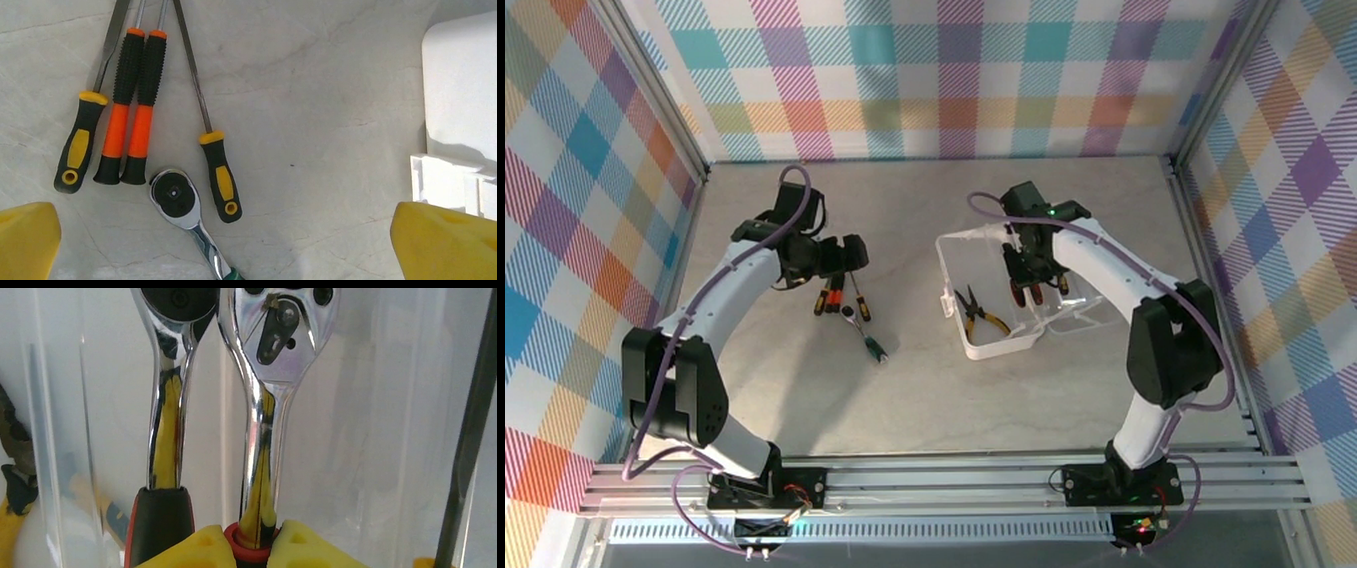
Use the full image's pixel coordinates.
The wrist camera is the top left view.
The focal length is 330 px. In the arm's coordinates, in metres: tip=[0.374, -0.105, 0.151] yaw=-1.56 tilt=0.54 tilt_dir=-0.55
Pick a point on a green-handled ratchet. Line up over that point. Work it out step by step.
Green-handled ratchet: at (179, 197)
Where the gripper would land: (164, 149)
Gap right in the image ~ 0.007 m
Gap up in the image ~ -0.028 m
Image right, in the arm's axes = (cos(yaw), sin(yaw)) = (cos(-1.56), sin(-1.56)) = (0.011, -1.000)
Image up, in the arm's axes = (-sin(yaw), cos(yaw)) = (1.000, 0.011)
Move = gap right * image right + gap up * image up = 0.007 * (0.011, -1.000) + (-0.028) * (1.000, 0.011) = (-0.028, -0.007) m
Goal = tip + move = (0.374, -0.105) + (-0.028, -0.007) = (0.346, -0.112) m
Distance to move = sqrt((-0.028)**2 + (-0.007)**2) = 0.029 m
Already lined up (within 0.02 m)? 0.029 >= 0.02, so no
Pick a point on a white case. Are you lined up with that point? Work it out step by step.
White case: at (459, 103)
Where the gripper would land: (164, 149)
Gap right in the image ~ 0.206 m
Gap up in the image ~ 0.026 m
Image right, in the arm's axes = (cos(yaw), sin(yaw)) = (cos(-1.56), sin(-1.56)) = (0.011, -1.000)
Image up, in the arm's axes = (-sin(yaw), cos(yaw)) = (1.000, 0.011)
Move = gap right * image right + gap up * image up = 0.206 * (0.011, -1.000) + 0.026 * (1.000, 0.011) = (0.028, -0.206) m
Goal = tip + move = (0.374, -0.105) + (0.028, -0.206) = (0.402, -0.311) m
Distance to move = sqrt(0.028**2 + (-0.206)**2) = 0.208 m
Lined up (within 0.02 m)? 0.208 >= 0.02, so no
